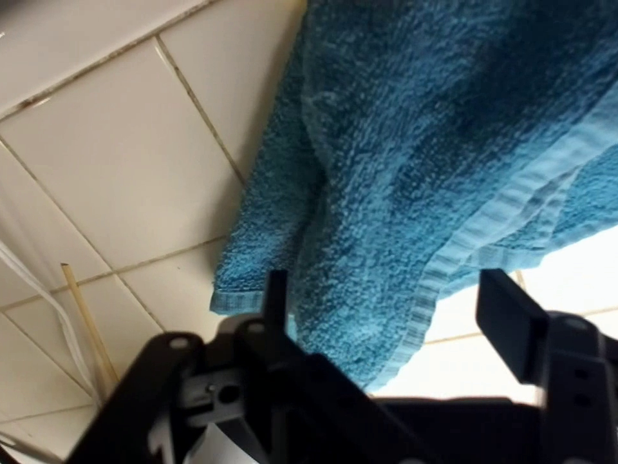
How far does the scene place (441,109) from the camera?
17.3 cm

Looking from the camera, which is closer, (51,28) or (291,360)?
(291,360)

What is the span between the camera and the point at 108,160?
247 millimetres

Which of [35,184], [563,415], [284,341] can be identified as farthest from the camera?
[35,184]

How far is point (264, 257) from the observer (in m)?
0.24

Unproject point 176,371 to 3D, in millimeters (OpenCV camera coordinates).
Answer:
(-29, 30, 102)

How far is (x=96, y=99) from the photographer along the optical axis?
22.7 centimetres

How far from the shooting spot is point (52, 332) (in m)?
0.34

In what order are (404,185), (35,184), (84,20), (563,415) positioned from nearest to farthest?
(563,415) < (404,185) < (84,20) < (35,184)

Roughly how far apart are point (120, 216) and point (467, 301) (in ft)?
0.66

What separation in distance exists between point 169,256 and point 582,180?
0.709ft

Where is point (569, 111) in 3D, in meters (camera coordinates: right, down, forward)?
(0.082, -0.038, 0.152)

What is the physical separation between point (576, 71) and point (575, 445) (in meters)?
0.12

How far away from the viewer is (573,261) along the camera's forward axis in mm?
239

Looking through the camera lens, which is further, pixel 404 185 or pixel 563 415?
pixel 404 185

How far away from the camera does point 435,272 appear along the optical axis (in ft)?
0.66

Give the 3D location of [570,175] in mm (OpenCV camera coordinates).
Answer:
(100, -22, 184)

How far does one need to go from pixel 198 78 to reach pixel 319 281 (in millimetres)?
106

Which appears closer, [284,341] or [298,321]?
[284,341]

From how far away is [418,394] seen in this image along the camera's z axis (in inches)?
12.60

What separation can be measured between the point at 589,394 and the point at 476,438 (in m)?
0.02

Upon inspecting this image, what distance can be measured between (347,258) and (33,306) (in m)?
0.25

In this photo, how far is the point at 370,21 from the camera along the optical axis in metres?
0.16
